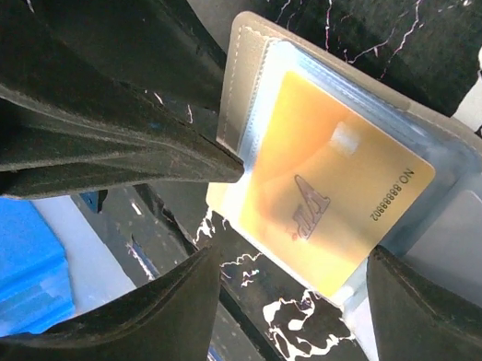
how far ahead along the gripper direction is the gold card at (338, 180)
Give it in cm.
~1.0 cm.
Relative to the hand, does the gold card at (338, 180) fall on the left or right?
Right.
